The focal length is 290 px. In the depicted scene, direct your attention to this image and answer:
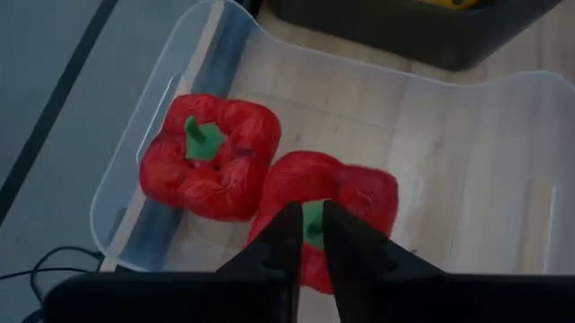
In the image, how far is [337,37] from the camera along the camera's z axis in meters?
0.209

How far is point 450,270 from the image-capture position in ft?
0.553

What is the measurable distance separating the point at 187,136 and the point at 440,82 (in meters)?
0.168

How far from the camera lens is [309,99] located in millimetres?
198

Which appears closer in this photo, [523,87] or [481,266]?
[481,266]

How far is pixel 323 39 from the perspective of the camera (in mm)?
208

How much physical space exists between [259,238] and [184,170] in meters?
0.061

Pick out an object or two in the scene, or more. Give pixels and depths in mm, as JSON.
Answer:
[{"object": "red pepper", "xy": [359, 192], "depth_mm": 112}]

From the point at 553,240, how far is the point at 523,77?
0.348 feet

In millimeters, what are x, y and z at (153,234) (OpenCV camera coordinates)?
(-82, 42, 174)

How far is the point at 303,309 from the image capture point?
0.169 metres

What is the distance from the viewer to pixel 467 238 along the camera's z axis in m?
0.172

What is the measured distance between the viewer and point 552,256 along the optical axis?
0.167 m

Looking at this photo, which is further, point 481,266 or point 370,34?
point 370,34

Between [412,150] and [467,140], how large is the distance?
36 mm

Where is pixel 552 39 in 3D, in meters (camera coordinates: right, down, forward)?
(0.181, -0.085, 0.198)

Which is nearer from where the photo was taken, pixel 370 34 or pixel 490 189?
pixel 490 189

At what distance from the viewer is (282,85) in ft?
0.663
